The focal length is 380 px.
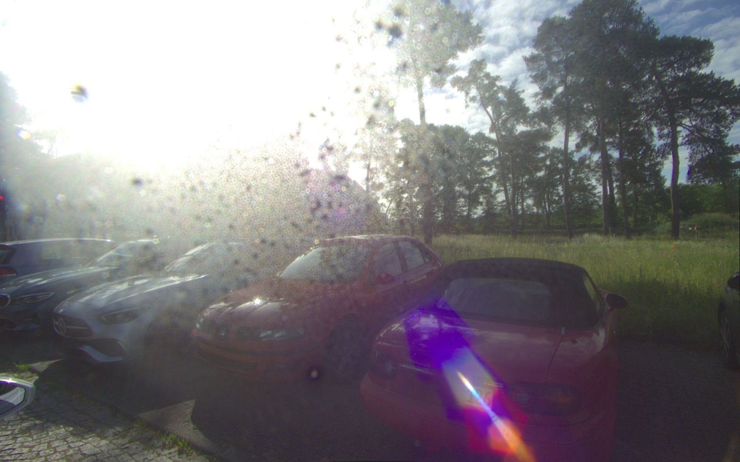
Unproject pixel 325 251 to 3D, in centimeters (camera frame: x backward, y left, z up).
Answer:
(-578, 69, -20)

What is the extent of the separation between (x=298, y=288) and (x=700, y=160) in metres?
46.6

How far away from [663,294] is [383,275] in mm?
5159

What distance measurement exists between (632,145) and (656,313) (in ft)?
145

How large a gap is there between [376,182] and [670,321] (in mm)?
54244

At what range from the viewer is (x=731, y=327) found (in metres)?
4.12

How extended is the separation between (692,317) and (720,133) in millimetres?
42760

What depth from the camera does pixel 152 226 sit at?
56959mm

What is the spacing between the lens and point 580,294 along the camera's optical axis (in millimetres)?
2772

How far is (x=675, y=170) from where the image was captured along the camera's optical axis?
36043mm

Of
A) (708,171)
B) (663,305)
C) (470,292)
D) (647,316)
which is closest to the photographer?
(470,292)

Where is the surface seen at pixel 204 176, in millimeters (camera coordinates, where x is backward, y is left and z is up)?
(-11761, 5158, 1827)

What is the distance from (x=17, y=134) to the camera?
35427 mm

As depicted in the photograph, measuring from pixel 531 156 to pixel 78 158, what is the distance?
48139 mm

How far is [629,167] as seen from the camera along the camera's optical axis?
1735 inches

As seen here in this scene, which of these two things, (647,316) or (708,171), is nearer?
(647,316)

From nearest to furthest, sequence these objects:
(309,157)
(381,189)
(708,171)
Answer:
(309,157) → (708,171) → (381,189)

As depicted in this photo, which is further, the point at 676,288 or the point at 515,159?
the point at 515,159

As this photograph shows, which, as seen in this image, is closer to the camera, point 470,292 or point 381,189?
point 470,292

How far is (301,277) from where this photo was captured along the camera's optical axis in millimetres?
4662

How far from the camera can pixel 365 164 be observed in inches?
2346

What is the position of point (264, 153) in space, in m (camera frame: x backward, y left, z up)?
(-12.50, 3.50, 2.67)

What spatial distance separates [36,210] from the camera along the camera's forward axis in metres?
75.9
